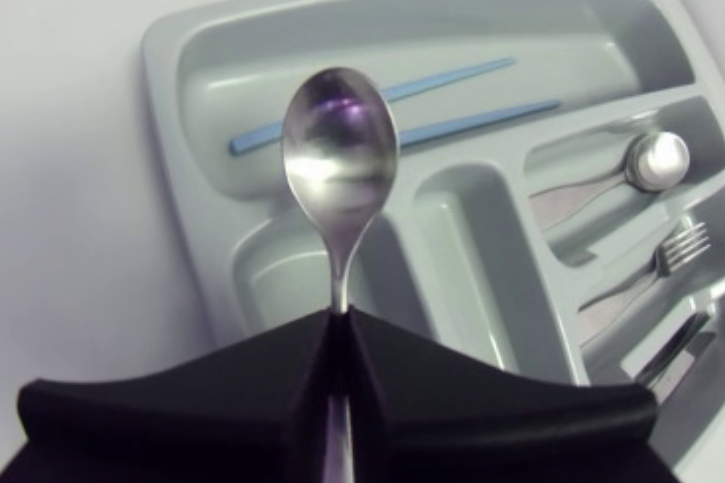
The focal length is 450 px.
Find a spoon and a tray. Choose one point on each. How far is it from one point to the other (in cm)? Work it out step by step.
Spoon: at (337, 123), depth ≈ 10.9 cm
Tray: at (487, 282), depth ≈ 18.4 cm
Gap across the image ≈ 8.3 cm
Depth gap = 18.4 − 10.9 = 7.5 cm
Distance = √(gap across the image² + depth gap²) = √(8.3² + 7.5²) = 11.2 cm
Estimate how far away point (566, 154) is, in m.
0.24
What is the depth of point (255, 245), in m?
0.15
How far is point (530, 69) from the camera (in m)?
0.26
